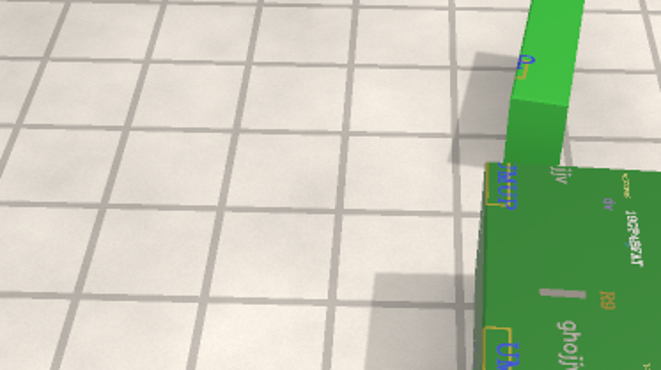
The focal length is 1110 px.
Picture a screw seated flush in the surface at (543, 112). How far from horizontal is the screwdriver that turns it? Roughly 1 degree
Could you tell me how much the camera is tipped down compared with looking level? Roughly 44 degrees
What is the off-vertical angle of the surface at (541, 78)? Roughly 90 degrees
